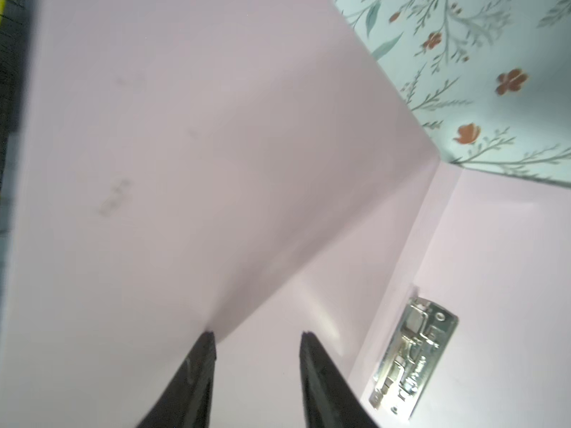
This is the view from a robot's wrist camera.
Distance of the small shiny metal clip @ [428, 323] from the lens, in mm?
~196 mm
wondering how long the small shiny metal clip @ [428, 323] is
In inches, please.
~4.0 in
